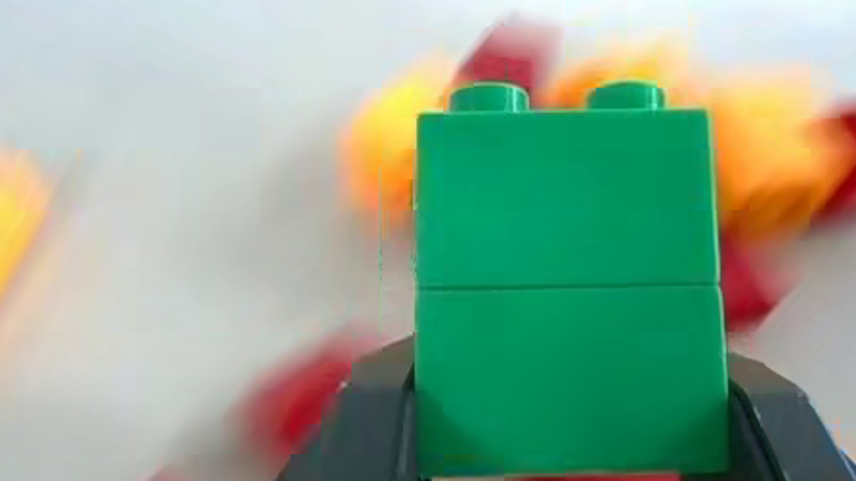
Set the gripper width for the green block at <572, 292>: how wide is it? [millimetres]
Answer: 19 millimetres
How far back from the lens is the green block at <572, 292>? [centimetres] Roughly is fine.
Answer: 8 centimetres
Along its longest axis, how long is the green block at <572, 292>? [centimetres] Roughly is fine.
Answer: 3 centimetres
